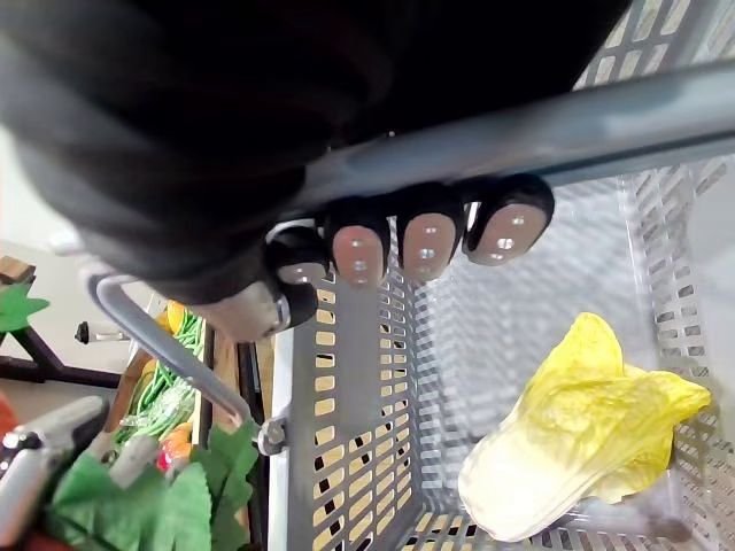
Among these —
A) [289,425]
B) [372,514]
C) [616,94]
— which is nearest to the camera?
[616,94]

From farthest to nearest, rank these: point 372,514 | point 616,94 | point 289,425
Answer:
point 372,514 > point 289,425 > point 616,94

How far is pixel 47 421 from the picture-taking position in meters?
0.152

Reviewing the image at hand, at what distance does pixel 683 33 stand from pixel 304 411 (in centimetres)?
28.4

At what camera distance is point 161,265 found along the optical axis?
0.223ft

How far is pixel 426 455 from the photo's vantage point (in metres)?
0.325

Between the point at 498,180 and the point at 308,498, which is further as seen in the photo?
the point at 308,498

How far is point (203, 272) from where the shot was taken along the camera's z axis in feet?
0.235

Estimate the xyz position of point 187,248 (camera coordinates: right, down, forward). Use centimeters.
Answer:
(-3.2, -0.8, 6.6)

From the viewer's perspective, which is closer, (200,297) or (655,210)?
(200,297)

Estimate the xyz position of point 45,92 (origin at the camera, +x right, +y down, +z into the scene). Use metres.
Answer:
(-0.040, -0.025, 0.043)

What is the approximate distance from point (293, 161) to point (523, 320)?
0.300 meters

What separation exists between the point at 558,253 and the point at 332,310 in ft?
0.694

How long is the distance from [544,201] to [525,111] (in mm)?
20

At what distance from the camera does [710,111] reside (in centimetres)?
6.7

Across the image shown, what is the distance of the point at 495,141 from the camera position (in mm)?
74

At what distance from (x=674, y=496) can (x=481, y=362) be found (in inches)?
6.05

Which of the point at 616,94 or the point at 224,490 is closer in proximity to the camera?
the point at 616,94

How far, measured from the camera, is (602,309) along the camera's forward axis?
0.289 m

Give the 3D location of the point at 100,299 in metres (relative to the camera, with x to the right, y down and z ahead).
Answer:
(-0.089, 0.003, 0.120)

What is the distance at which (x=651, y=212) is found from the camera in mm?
257

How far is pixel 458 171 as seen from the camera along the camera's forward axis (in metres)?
0.076

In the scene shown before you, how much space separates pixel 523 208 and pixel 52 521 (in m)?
0.202
